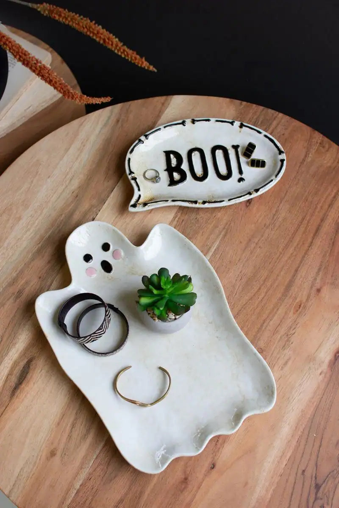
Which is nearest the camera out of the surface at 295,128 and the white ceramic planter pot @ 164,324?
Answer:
The white ceramic planter pot @ 164,324.
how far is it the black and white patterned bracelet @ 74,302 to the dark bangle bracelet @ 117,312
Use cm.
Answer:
5.1 centimetres.
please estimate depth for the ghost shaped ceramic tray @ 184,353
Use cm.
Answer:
77.0 centimetres.
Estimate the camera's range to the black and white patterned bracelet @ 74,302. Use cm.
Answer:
78.1 centimetres.
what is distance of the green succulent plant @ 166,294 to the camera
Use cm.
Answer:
72.9 centimetres.
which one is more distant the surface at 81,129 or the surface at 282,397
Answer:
The surface at 81,129.
